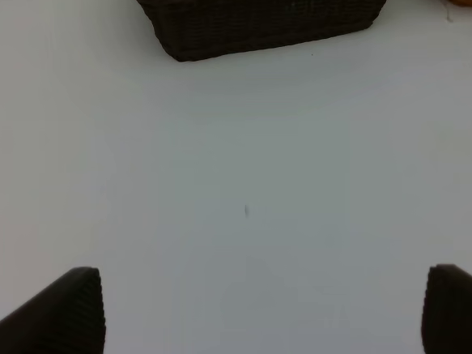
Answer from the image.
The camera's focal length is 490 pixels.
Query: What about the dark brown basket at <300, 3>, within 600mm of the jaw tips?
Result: yes
